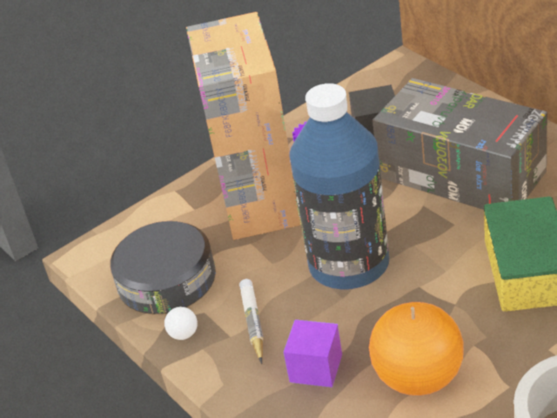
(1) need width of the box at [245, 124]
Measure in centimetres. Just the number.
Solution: 6.1
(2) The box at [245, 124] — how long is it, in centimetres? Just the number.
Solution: 18.6
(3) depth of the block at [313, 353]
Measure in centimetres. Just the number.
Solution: 84.4
